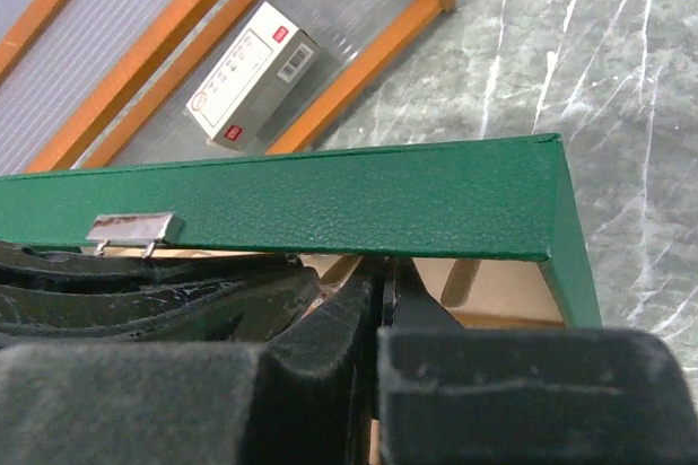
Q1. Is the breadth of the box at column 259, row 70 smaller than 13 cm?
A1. Yes.

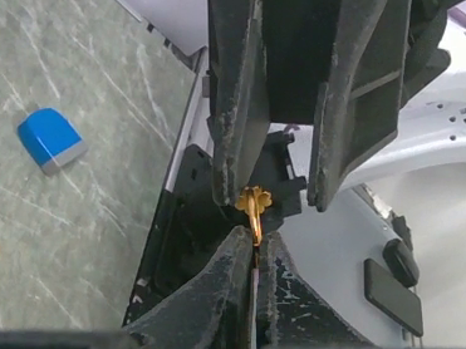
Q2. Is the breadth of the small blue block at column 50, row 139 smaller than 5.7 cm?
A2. Yes.

